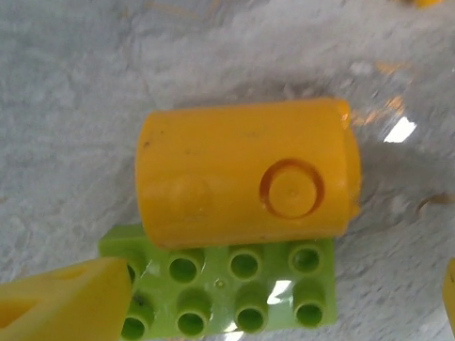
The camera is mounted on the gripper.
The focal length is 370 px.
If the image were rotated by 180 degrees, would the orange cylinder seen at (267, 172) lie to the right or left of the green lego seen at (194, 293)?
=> left
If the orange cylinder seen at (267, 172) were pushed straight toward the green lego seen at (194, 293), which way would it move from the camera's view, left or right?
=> left
